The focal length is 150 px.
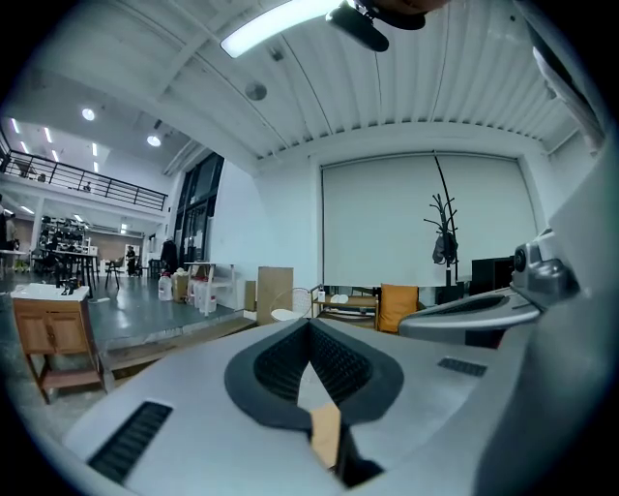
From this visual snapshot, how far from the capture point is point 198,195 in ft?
12.827

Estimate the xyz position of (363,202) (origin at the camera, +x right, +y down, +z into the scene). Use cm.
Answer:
(76.1, -61.6, 189.2)

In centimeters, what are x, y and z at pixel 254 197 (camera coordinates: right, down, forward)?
(-93.3, -89.4, 242.6)

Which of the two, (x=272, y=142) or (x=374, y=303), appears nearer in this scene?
(x=374, y=303)

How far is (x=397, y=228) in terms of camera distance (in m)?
1.684

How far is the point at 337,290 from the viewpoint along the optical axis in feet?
7.143

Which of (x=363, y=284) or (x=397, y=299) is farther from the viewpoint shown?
(x=363, y=284)

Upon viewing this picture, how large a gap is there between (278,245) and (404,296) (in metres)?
1.743

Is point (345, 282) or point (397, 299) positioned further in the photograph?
point (345, 282)

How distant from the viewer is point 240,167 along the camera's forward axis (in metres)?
2.182

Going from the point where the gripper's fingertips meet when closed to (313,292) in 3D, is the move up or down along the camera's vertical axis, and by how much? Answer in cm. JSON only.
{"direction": "down", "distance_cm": 43.8}

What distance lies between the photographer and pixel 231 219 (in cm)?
260.8

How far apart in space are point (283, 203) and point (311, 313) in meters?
1.586

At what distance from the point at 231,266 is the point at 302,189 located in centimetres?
156.7

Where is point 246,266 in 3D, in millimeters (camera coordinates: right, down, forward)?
(-1029, 320, 2328)

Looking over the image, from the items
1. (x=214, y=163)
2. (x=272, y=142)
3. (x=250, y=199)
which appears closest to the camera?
(x=272, y=142)

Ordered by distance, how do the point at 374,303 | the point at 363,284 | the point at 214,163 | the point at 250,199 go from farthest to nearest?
the point at 214,163
the point at 250,199
the point at 363,284
the point at 374,303

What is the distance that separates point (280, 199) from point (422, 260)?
2161 mm

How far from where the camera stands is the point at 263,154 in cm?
225.0

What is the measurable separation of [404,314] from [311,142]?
8.340 ft

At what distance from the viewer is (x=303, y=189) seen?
2064mm

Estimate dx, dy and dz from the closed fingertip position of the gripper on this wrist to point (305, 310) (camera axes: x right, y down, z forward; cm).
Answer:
(-4.2, 77.8, 173.8)

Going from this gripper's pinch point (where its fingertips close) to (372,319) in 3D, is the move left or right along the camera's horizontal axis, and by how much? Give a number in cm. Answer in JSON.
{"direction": "right", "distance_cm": 70.4}

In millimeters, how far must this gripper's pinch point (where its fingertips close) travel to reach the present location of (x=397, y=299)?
1601

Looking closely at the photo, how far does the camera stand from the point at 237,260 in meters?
2.429

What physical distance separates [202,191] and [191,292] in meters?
3.313

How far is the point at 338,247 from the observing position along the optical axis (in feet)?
6.444
